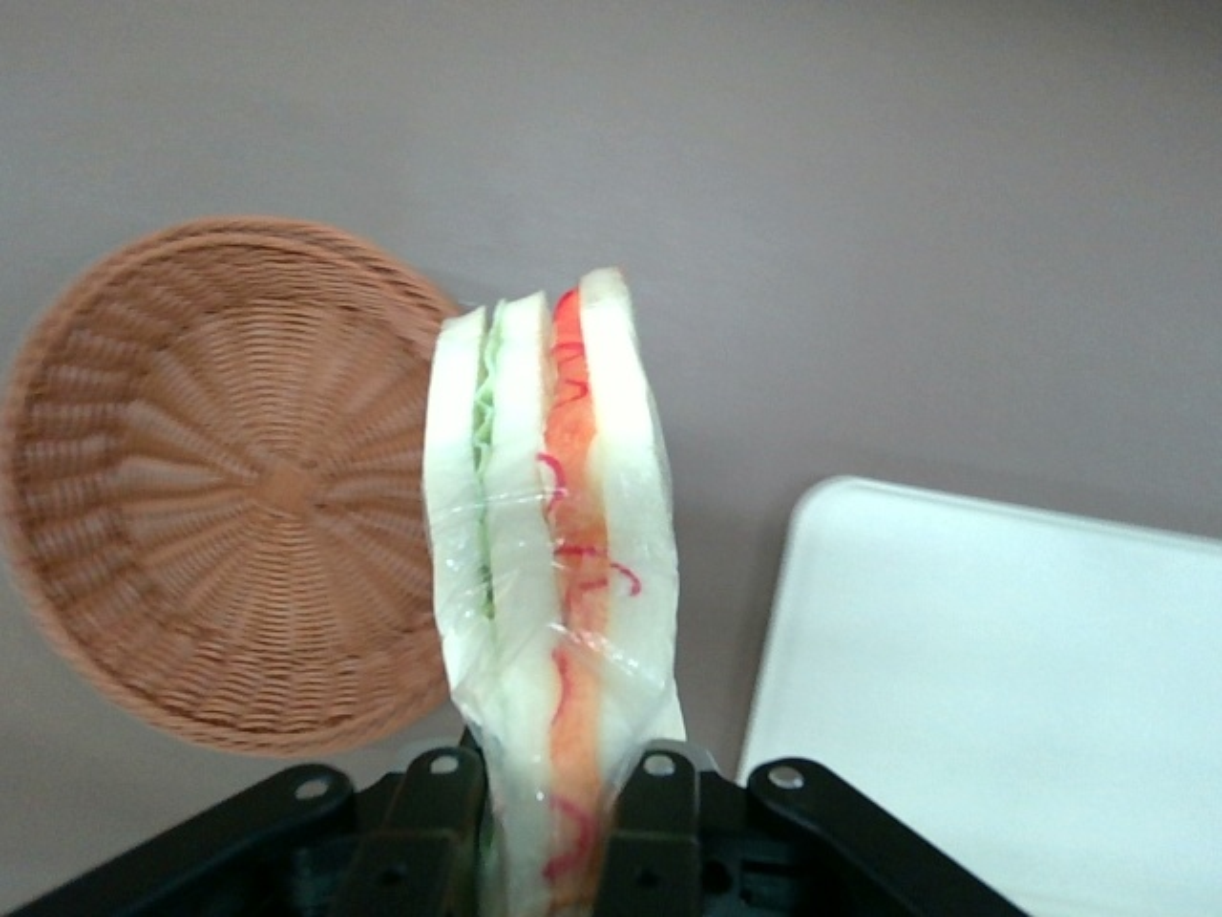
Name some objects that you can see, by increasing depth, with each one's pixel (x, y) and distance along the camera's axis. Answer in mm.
brown wicker basket: [210, 455]; 435 mm
white plastic tray: [1037, 696]; 460 mm

